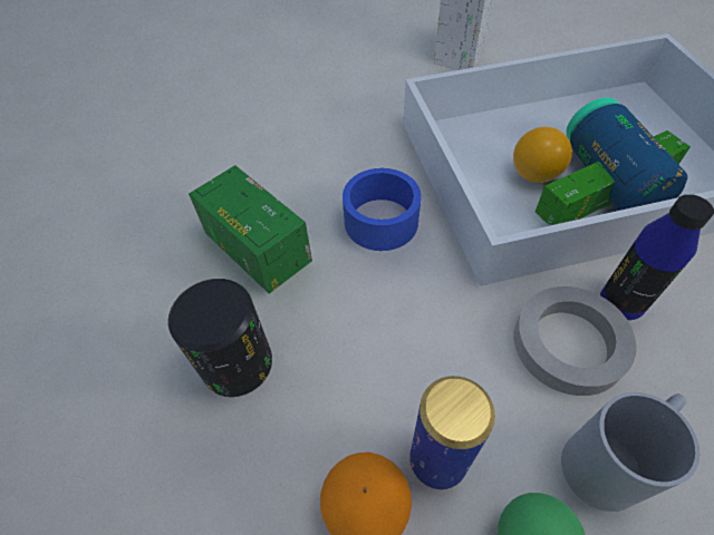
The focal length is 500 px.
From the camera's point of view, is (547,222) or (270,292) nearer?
(270,292)

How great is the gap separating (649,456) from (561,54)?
0.543 m

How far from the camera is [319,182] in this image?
674 millimetres

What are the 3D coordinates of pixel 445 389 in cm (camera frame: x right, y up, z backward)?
(6.4, -8.8, -35.8)

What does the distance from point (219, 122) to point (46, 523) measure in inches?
21.77

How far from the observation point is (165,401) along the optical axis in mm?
499

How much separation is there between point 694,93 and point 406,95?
402 mm

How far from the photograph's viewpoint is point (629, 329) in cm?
50.4

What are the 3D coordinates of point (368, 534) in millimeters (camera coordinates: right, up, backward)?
(9, -200, -373)

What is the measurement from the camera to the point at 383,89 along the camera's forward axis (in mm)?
792

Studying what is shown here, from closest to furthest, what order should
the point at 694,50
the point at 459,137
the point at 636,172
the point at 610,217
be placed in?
the point at 610,217, the point at 636,172, the point at 459,137, the point at 694,50

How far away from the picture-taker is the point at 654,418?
40.4cm

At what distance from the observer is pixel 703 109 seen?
0.685m

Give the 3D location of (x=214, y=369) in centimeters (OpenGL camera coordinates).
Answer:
(-12.6, -9.1, -44.1)

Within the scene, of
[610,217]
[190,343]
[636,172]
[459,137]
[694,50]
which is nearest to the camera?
[190,343]

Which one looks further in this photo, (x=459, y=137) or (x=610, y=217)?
(x=459, y=137)

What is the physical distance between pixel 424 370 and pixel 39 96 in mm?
762

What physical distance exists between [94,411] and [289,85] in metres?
0.560

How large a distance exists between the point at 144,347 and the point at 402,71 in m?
0.582

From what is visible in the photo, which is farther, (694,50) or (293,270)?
(694,50)

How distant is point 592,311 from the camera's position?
1.717 feet

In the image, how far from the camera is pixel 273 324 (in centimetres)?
54.7

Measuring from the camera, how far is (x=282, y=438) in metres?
0.474
